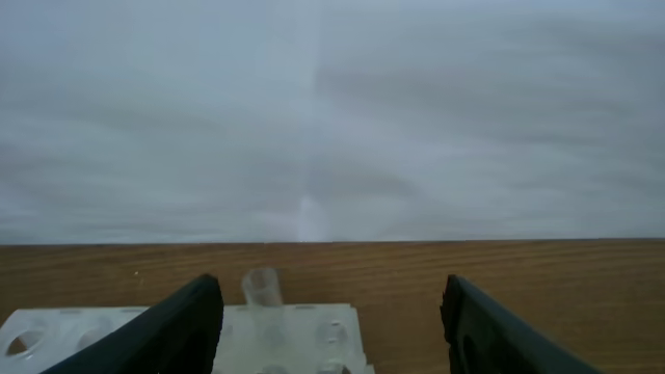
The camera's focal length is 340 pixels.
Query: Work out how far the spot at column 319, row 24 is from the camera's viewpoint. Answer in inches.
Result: I'd say 9.4 inches.
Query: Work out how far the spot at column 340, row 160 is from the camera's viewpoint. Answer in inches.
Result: I'd say 12.2 inches.
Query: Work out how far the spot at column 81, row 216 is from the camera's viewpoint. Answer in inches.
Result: I'd say 12.5 inches.
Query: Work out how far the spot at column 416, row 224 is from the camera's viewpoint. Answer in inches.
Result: I'd say 14.4 inches.
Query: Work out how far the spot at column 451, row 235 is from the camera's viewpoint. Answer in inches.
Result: I'd say 15.0 inches.
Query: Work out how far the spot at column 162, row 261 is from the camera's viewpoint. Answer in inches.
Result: I'd say 12.8 inches.
